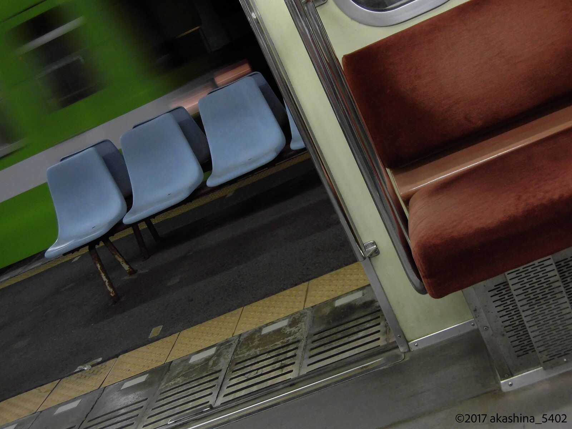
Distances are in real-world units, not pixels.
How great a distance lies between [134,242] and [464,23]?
391cm

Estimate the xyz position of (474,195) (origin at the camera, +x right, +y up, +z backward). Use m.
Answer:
(0.39, 0.04, -1.03)

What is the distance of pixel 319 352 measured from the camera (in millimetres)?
1746

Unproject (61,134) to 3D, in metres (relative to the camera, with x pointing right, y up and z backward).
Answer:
(-2.20, 0.78, -4.89)

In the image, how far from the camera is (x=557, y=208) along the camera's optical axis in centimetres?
92

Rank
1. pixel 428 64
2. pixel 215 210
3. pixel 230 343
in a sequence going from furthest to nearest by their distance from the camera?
pixel 215 210, pixel 230 343, pixel 428 64

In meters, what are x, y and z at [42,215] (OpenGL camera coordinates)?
(-2.50, -0.01, -5.13)

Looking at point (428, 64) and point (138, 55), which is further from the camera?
point (138, 55)

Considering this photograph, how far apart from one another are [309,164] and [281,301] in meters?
2.32

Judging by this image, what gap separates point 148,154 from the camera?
378 centimetres

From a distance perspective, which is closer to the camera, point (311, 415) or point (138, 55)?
point (311, 415)

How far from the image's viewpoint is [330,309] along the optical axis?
200 cm

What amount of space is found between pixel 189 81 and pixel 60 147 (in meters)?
1.48

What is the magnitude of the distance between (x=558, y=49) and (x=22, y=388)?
2.97 m

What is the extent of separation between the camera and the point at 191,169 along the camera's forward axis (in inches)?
143

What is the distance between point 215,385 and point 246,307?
614mm

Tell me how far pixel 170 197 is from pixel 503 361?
2.65 metres

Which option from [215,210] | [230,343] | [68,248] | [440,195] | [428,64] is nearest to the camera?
[440,195]

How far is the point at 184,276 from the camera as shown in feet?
10.7

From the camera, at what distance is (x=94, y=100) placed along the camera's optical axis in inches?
186

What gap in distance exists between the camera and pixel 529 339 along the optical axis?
125 cm

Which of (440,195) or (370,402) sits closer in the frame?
(440,195)

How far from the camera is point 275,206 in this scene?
12.4 ft
